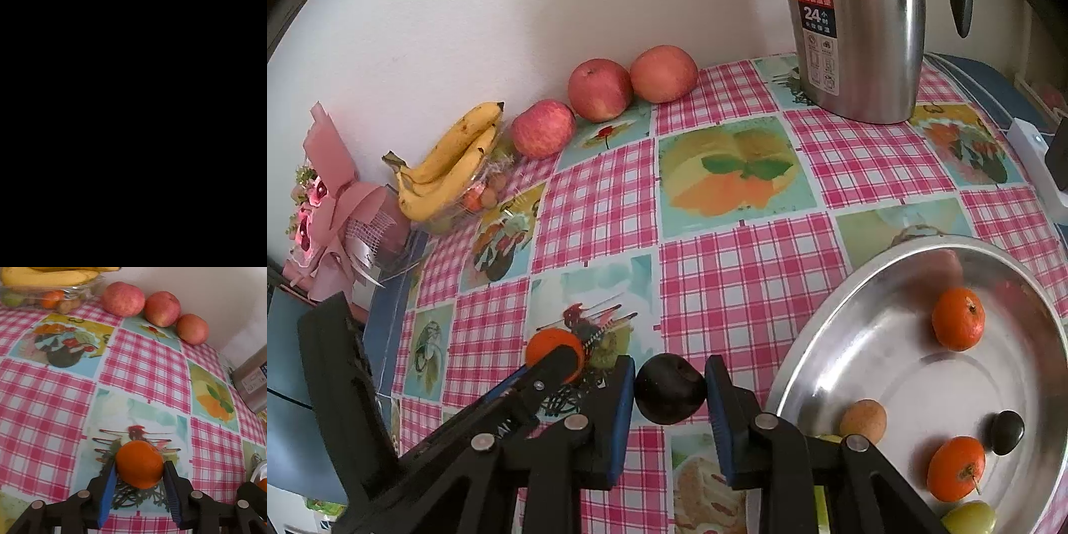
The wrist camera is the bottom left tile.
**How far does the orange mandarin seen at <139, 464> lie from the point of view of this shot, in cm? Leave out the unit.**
10.9

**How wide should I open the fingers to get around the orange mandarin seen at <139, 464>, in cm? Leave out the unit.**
3.9

